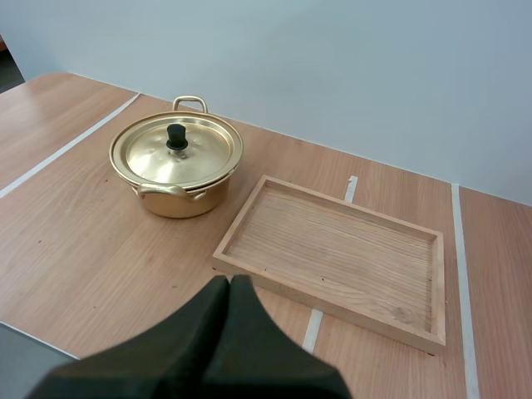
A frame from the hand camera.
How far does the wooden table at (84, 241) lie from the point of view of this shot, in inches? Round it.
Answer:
Estimated at 16 in.
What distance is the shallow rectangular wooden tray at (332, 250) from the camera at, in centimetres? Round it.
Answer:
The depth is 41 cm.
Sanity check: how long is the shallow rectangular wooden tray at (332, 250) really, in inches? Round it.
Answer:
10 in.
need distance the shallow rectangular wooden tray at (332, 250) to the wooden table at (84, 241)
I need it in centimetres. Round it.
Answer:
The distance is about 31 cm.
